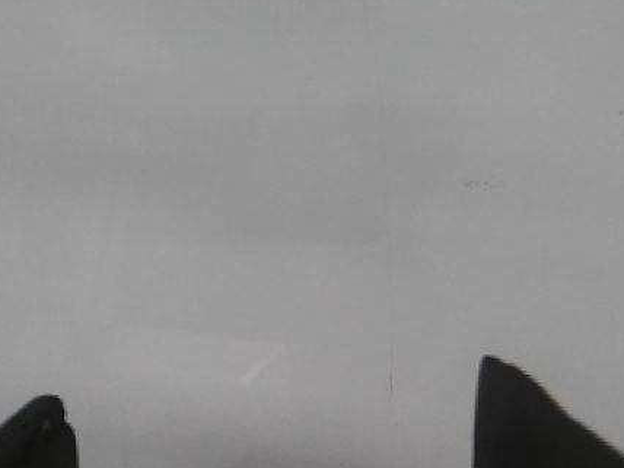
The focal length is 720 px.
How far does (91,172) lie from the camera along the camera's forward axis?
0.292m

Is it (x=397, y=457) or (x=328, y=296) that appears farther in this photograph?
(x=397, y=457)

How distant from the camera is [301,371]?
1.053ft

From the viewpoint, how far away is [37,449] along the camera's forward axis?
0.095 metres

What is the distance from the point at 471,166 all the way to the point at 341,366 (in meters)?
0.104

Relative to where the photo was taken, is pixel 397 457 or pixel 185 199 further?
pixel 397 457

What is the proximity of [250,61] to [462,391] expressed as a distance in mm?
168

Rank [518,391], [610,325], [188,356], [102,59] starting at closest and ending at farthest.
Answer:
[518,391]
[102,59]
[610,325]
[188,356]

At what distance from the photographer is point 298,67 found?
26.9 cm

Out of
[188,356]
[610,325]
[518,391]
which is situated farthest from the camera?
[188,356]

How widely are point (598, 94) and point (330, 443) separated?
18.8cm

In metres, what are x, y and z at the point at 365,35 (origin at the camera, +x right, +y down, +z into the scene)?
(0.019, -0.071, 0.262)

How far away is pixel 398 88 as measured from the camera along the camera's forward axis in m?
0.269

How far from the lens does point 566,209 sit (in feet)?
0.926

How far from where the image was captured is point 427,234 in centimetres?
29.1

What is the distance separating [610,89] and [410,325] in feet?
0.388

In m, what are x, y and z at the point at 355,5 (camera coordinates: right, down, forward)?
(0.015, -0.081, 0.258)

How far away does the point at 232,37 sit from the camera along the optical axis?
0.266 m

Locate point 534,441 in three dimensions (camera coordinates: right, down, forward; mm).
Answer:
(29, 27, 95)

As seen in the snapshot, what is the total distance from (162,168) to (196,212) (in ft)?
0.074

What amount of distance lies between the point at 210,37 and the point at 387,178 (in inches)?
3.38

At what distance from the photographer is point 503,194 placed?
282 mm

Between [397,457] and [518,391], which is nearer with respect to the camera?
[518,391]
